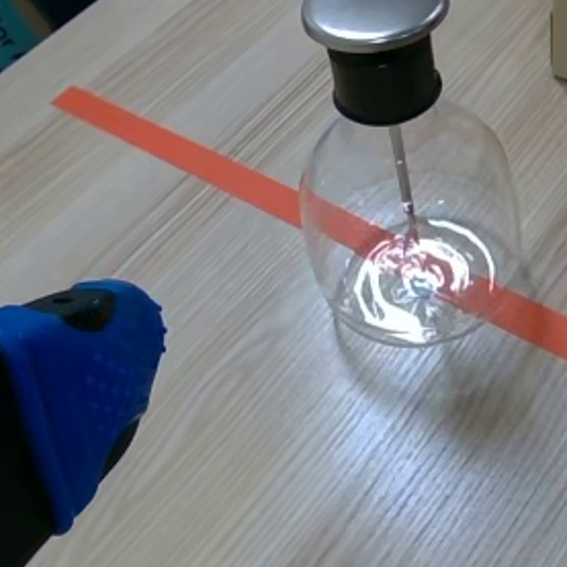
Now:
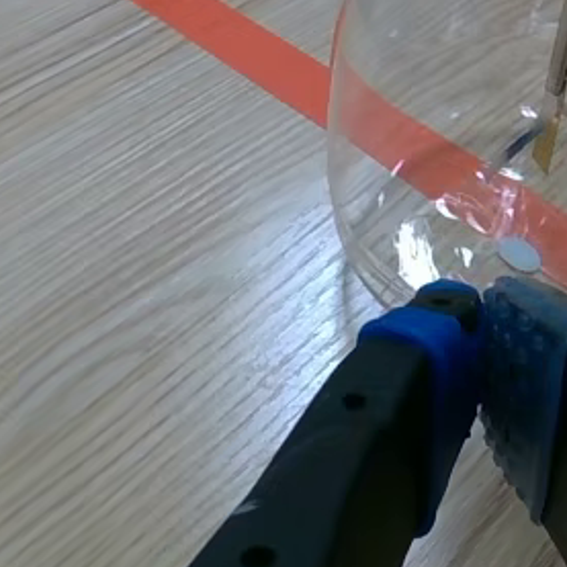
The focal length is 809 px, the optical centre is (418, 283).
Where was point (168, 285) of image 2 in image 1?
[249, 336]
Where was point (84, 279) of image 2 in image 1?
[207, 341]
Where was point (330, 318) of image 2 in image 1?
[329, 338]
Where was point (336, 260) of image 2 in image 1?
[328, 309]
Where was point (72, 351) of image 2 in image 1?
[210, 376]
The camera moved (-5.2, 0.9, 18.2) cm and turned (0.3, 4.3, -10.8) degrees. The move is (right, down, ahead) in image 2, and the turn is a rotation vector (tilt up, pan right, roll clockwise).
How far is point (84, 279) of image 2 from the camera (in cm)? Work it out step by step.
In image 1: (207, 341)
Lens distortion: small
With the camera's turn undone = (207, 341) rotated by (-0.3, -4.3, 10.8) degrees = (133, 299)
Disparity in x = 133 - 84 = 49 px
Pixels from centre = 133 - 418 = -285 px
Depth = (focal length * move right - pixels from centre * move ahead) / disparity = (809 * (-5.2) - (-285) * 18.2) / 49 = (-4206.8 - (-5187)) / 49 = 980.2 / 49 = 20.0 cm
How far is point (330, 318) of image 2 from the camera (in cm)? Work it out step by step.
In image 1: (329, 338)
Lens distortion: small
With the camera's turn undone = (329, 338) rotated by (-0.3, -4.3, 10.8) degrees = (258, 319)
Disparity in x = 258 - 330 = -72 px
Pixels from centre = 258 - 418 = -160 px
Depth = (focal length * move right - pixels from centre * move ahead) / disparity = (809 * (-5.2) - (-160) * 18.2) / (-72) = (-4206.8 - (-2912)) / (-72) = -1294.8 / (-72) = 18.0 cm
